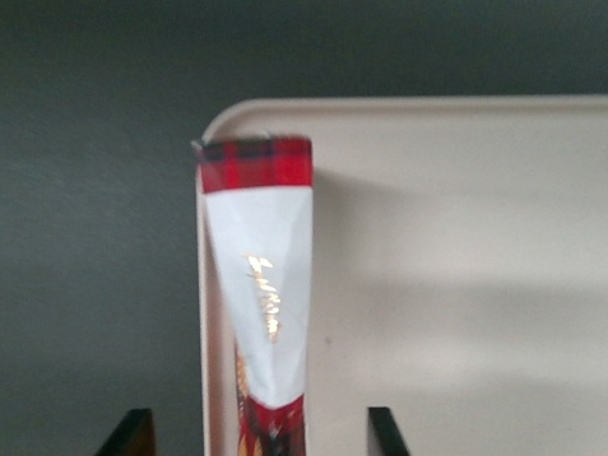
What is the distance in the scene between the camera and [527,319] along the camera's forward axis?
272mm

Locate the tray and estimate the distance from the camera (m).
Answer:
[492, 232], 0.273 m

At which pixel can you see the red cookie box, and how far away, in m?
(263, 335), 0.164 m

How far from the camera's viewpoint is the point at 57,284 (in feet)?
0.88

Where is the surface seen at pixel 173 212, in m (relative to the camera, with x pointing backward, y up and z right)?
(-0.270, 0.008, -0.071)

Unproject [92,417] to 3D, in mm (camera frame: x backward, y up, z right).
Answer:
(-268, -107, -119)

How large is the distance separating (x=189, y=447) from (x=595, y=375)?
23.1 centimetres

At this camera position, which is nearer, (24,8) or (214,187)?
(214,187)

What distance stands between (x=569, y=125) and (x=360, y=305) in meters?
0.15

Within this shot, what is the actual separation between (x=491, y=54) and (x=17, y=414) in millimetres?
329

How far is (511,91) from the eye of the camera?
27.5cm

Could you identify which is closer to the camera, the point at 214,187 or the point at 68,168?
the point at 214,187

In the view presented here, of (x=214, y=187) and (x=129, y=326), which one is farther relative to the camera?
(x=129, y=326)

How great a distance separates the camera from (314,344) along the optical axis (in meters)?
0.27

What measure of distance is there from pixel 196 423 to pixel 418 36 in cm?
24.5

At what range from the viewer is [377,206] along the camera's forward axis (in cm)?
27.2

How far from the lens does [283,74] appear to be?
0.894 feet

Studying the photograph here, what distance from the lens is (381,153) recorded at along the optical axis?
10.73 inches

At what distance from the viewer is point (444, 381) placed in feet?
0.89
